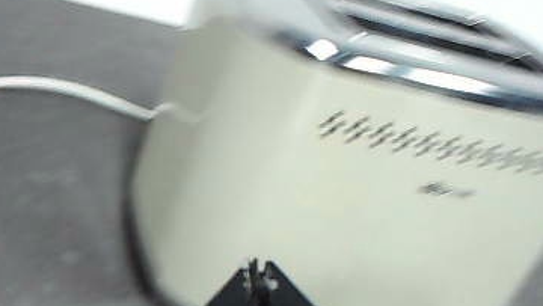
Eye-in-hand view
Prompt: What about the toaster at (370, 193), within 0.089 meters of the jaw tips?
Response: no

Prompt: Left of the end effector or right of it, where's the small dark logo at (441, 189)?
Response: right

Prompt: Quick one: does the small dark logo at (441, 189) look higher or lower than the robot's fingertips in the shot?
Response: higher

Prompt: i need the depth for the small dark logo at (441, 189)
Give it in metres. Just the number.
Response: 0.344

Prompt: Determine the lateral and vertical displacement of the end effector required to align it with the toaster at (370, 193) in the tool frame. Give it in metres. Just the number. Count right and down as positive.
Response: [0.054, 0.066]

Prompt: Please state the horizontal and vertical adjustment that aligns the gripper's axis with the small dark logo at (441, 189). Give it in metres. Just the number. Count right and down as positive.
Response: [0.092, 0.069]

